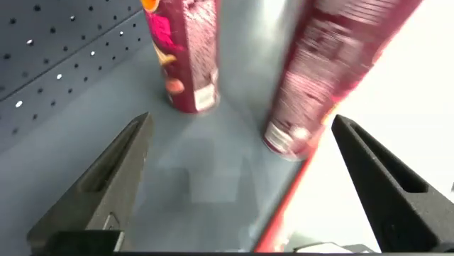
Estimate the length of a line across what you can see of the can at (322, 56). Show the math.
Real span ≈ 6.1 cm
Opposite edges: (293, 35), (357, 83)
Span in the image = √((357 − 293)² + (83 − 35)²) = 80 px
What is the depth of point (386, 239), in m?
0.085
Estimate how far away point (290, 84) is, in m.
0.203
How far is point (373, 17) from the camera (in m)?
0.132
